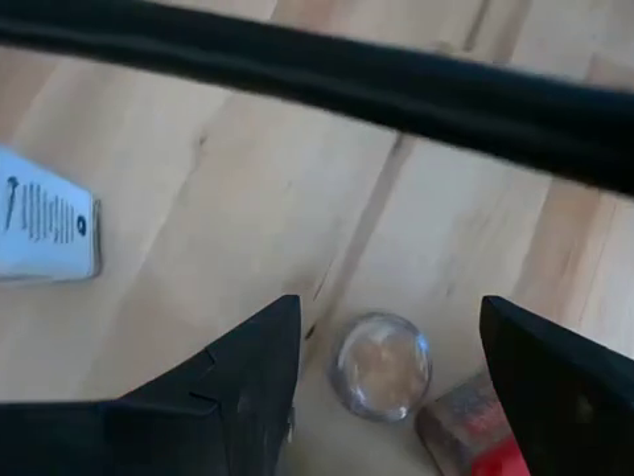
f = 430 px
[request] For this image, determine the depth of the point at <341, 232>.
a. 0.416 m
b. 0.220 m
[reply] b
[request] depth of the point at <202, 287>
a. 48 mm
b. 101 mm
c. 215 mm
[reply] c
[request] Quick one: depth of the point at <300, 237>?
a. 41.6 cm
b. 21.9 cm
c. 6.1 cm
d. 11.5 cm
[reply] b
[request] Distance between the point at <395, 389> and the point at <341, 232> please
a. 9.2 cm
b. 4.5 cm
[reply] a
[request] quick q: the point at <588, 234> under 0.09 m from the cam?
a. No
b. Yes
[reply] a
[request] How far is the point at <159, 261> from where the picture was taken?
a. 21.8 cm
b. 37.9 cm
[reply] a
